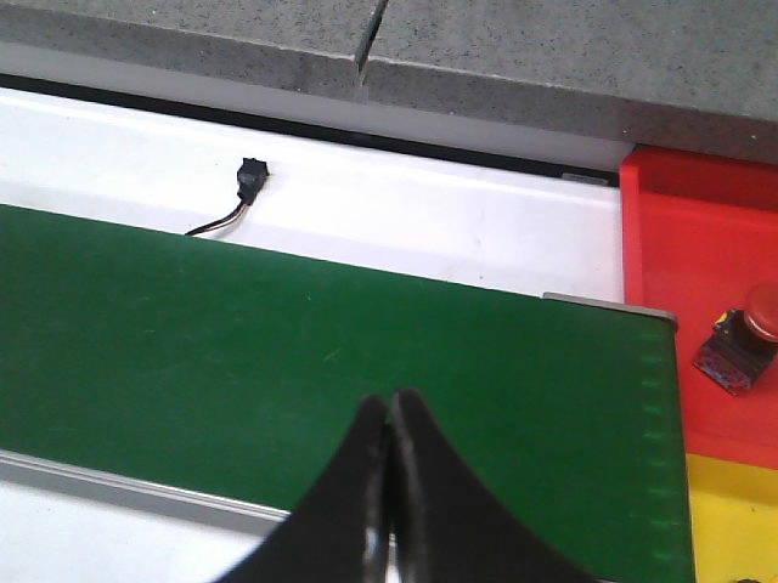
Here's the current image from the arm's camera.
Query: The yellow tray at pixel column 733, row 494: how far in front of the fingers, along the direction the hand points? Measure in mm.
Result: 194 millimeters
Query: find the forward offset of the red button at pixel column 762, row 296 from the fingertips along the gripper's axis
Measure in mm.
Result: 232 millimeters
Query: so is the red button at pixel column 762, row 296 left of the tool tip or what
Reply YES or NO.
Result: NO
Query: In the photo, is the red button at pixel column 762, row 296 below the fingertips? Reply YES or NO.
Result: NO
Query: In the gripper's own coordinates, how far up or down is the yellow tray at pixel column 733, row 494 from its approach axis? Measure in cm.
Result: 17.6 centimeters down
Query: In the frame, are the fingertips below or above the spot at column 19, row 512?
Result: above
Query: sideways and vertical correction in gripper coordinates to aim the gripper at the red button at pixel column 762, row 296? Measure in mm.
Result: 217 millimeters to the right, 64 millimeters down
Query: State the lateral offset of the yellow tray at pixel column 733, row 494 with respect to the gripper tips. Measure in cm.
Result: 20.3 centimeters to the right
